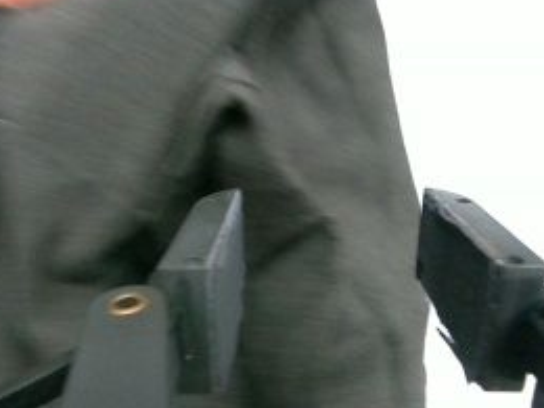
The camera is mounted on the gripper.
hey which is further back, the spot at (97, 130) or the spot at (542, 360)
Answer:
Looks like the spot at (97, 130).
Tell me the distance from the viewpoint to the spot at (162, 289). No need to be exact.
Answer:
8 centimetres, roughly.
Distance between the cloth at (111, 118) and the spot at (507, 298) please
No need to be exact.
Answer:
They're about 13 centimetres apart.
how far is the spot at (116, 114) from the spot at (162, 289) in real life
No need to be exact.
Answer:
Approximately 10 centimetres.
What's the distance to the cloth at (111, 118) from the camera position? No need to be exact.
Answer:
It's roughly 16 centimetres from the lens.
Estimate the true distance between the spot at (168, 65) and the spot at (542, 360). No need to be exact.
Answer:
Estimated: 14 centimetres.
